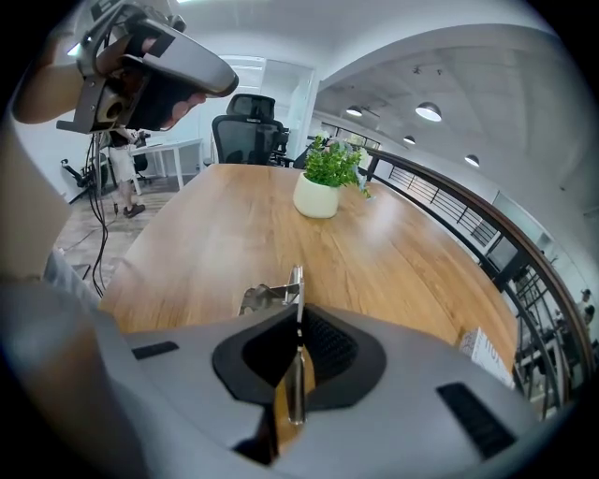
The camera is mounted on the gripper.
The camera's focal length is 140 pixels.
How far is it from the point at x=231, y=184 over to the plant at x=325, y=182? Answer: 284 mm
How far is it from the point at x=264, y=262 over to the point at x=387, y=307? Answer: 192 mm
How far is it from the point at x=184, y=162 over to the point at x=201, y=240? Answer: 3215 mm
How far is it from the point at x=376, y=164 over to the point at x=278, y=239? Answer: 1353 mm
does the camera sit more than 87 mm from the point at x=264, y=262
Reply YES or NO. Answer: YES
